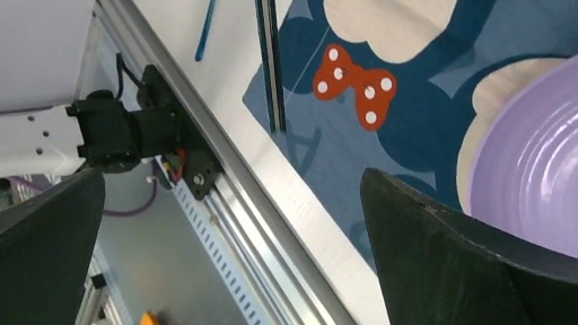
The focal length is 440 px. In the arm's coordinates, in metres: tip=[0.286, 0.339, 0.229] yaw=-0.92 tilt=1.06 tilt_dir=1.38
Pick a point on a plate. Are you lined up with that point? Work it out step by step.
Plate: pixel (549, 158)
Where the gripper would land if lowered straight down: (480, 115)
Error right in the image ~ 0.042 m
Error up in the image ~ -0.019 m
Image right, in the arm's axes = (cos(yaw), sin(yaw)) = (cos(-0.92), sin(-0.92)) = (0.606, -0.796)
Image up, in the arm's axes = (-sin(yaw), cos(yaw)) = (0.796, 0.606)
Move = error right * image right + error up * image up = 0.042 * (0.606, -0.796) + (-0.019) * (0.796, 0.606) = (0.010, -0.045) m
Target = tip + move = (0.286, 0.339) + (0.010, -0.045) = (0.296, 0.294) m
Length of the move = sqrt(0.010**2 + (-0.045)**2) = 0.046 m
Lined up (within 0.02 m)? 0.046 >= 0.02, so no
